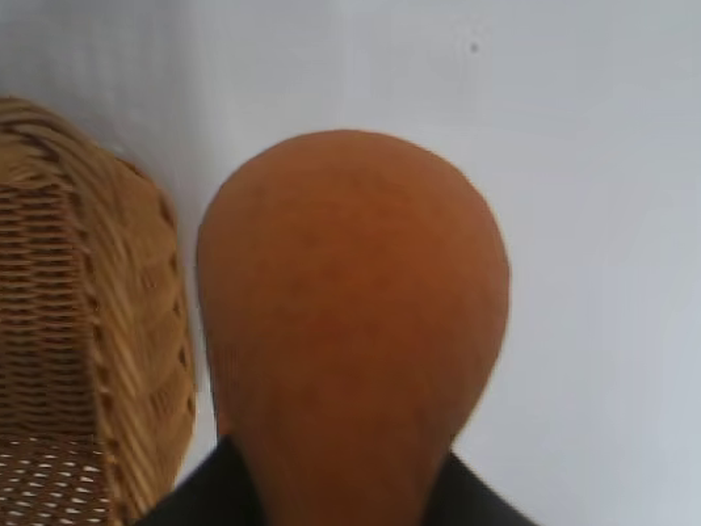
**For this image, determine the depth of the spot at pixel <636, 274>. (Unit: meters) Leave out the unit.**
0.263

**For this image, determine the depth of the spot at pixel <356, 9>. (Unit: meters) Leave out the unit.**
0.264

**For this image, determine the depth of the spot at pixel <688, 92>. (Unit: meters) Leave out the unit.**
0.246

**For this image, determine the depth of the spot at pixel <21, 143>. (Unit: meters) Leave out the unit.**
0.199

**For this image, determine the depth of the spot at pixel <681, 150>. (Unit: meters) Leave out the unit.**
0.251

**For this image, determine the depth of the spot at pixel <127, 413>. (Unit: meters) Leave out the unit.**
0.214

